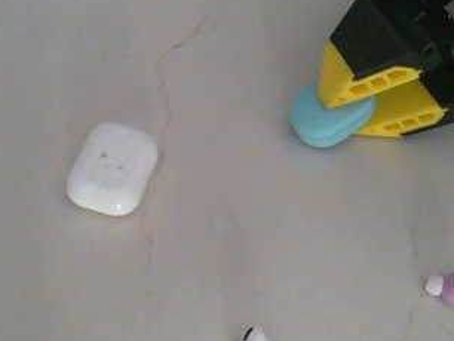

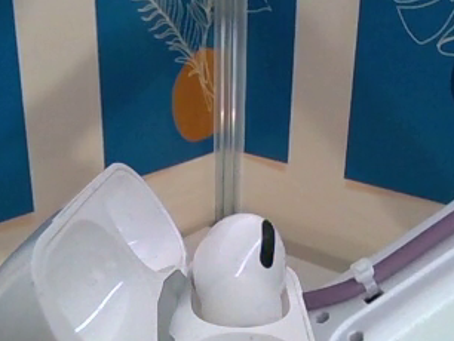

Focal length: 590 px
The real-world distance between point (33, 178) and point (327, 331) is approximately 636 millimetres.
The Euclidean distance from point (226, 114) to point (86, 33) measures 322 millimetres.
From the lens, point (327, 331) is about 224 millimetres away.
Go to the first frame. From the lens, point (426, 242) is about 360 millimetres away.
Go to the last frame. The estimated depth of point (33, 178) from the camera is 784 millimetres.
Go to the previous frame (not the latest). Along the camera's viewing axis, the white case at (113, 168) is 338 millimetres out.
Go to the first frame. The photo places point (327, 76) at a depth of 359 millimetres.
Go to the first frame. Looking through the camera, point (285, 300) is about 327 millimetres away.
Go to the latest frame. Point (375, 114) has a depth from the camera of 887 millimetres.
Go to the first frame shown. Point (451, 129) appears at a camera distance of 416 millimetres.
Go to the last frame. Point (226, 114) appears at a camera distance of 1045 millimetres.
